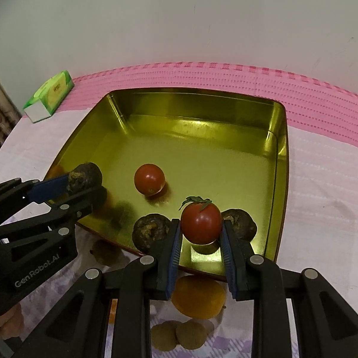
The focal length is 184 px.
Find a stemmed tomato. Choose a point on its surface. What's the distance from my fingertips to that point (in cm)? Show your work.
Where the fingertips would meet: pixel (201, 228), depth ≈ 12.9 cm
Stemmed tomato: pixel (201, 222), depth ≈ 10.6 cm
Ahead = object depth - fingertip depth = 10.6 - 12.9 = -2.3 cm
Right of the fingertips ≈ 0.0 cm
Down from the fingertips ≈ -1.1 cm
Distance = √(ahead² + right² + down²) = √((-2.3)² + 0.0² + (-1.1)²) = 2.5 cm
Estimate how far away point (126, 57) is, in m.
0.34
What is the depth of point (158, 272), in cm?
7.2
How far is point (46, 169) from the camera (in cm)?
22.7
